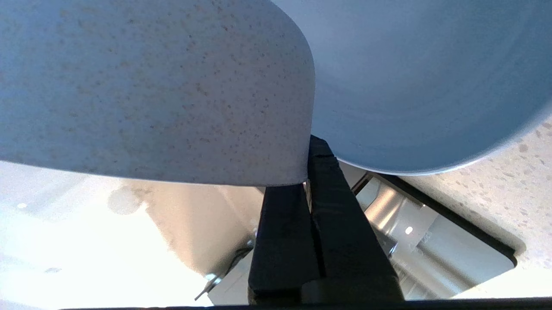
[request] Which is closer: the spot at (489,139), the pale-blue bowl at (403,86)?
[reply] The spot at (489,139)
